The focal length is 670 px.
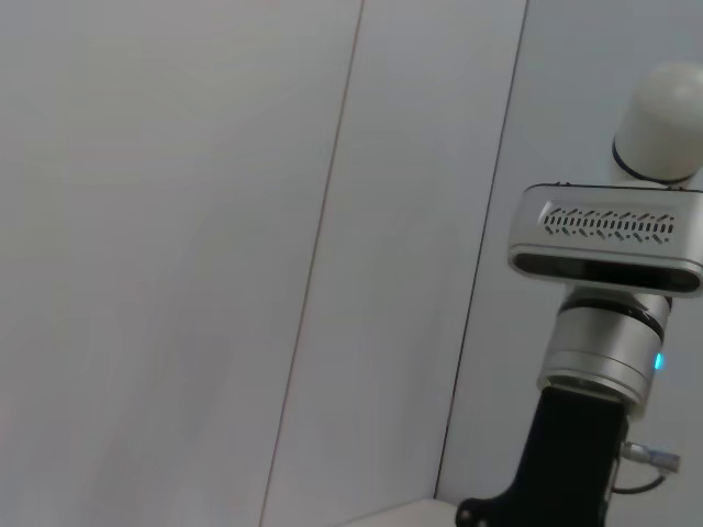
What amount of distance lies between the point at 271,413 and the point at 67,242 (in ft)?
0.929

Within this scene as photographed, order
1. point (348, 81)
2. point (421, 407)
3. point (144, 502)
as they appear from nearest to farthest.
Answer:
point (144, 502)
point (348, 81)
point (421, 407)

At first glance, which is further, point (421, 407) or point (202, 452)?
point (421, 407)

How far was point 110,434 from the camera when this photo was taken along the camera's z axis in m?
0.497

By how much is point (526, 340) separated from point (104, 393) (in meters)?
0.622

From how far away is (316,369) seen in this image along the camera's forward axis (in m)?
0.702

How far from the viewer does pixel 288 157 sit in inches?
24.03

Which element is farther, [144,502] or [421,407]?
[421,407]

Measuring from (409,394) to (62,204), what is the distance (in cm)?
55.5

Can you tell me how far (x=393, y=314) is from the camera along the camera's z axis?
81.6 cm

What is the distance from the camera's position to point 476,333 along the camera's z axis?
978 millimetres

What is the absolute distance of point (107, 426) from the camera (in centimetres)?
49.5

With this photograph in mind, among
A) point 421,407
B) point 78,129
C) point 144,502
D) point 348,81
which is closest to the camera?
point 78,129

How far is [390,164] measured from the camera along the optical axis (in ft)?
2.486

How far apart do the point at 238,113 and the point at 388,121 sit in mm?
234

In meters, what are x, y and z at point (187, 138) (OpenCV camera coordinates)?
(-0.120, -0.098, 0.513)

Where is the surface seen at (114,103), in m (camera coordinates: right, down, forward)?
(-0.156, -0.111, 0.459)

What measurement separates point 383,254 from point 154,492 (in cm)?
36.4

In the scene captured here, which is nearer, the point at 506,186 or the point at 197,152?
the point at 197,152

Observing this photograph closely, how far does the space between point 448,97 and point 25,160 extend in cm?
56.1

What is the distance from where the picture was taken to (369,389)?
2.609 ft

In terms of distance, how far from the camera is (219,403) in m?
0.588

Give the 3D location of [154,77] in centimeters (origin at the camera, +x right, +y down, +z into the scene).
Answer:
(-13.5, -13.5, 48.0)
